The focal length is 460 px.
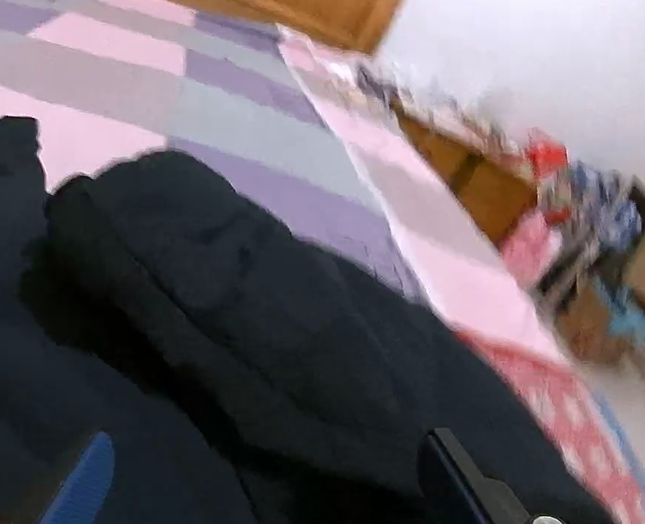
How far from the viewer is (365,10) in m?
1.664

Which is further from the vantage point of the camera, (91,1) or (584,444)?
(91,1)

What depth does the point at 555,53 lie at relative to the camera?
1.915m

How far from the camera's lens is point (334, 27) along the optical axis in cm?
168.0

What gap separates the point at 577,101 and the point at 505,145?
1.991 feet

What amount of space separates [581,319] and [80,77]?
2.315m

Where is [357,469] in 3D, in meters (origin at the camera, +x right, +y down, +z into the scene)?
(0.016, 0.083, 0.171)

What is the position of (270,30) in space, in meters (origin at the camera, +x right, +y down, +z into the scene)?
(-0.167, -0.857, 1.527)

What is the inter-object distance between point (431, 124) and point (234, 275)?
1650mm

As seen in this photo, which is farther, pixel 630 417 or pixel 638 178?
pixel 638 178

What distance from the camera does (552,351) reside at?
608mm

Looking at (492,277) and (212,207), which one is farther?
(492,277)

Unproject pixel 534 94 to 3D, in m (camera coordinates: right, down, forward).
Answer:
(1.085, -0.860, 2.037)

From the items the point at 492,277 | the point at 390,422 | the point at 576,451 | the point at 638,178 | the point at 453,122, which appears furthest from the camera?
the point at 638,178

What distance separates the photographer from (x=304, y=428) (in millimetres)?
179

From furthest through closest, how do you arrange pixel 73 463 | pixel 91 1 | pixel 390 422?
pixel 91 1 > pixel 390 422 > pixel 73 463

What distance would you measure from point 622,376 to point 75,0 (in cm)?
317.1

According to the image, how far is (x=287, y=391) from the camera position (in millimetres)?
185

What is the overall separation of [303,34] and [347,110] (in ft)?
2.287

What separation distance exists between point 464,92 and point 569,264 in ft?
3.530

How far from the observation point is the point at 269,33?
1.502 meters

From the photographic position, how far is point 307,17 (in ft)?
5.356

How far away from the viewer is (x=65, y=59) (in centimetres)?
59.4
